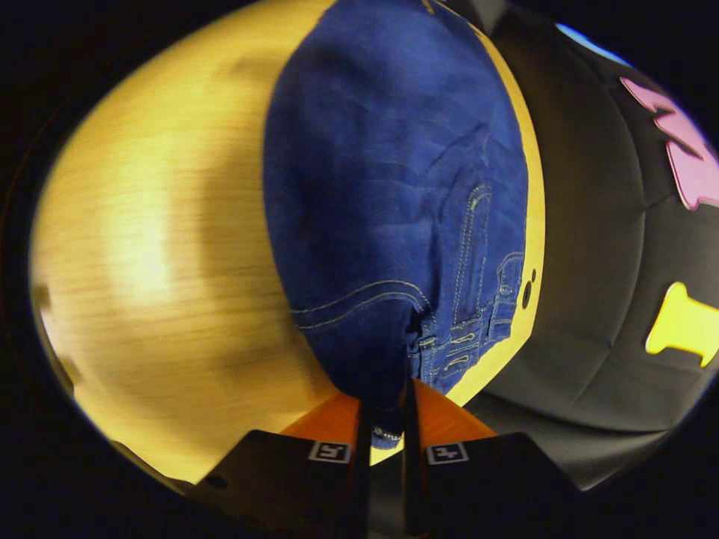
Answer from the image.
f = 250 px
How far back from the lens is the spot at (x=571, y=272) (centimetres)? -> 36.6 cm.
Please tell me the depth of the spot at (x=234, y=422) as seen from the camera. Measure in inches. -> 3.5 in.
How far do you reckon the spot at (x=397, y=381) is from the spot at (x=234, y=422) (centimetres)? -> 9.9 cm.
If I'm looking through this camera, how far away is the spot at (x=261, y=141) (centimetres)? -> 8.5 cm.
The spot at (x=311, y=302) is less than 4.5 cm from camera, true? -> No.
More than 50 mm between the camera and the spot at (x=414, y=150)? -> Yes.
